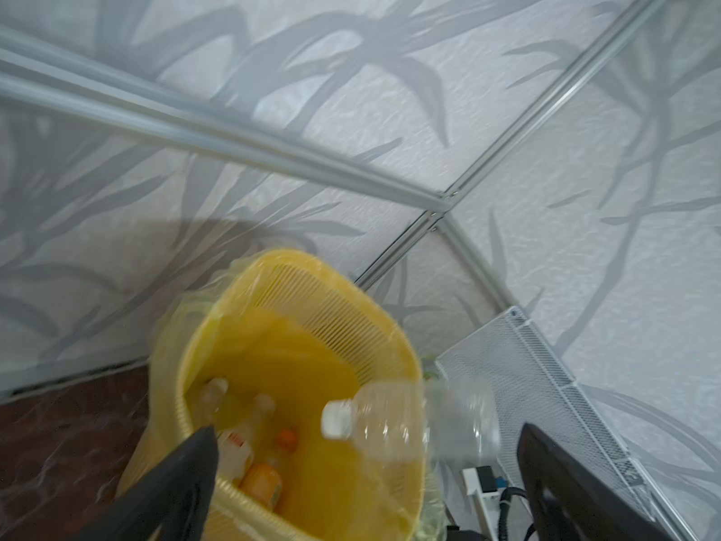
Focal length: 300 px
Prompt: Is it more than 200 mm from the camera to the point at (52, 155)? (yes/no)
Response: yes

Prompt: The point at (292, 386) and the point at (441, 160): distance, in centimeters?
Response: roughly 46.3 cm

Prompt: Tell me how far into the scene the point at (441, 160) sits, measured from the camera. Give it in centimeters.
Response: roughly 57.5 cm

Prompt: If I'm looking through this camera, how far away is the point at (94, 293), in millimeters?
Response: roughly 368 mm

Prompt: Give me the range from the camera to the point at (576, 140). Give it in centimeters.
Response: roughly 57.1 cm

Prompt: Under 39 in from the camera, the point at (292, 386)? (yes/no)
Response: yes

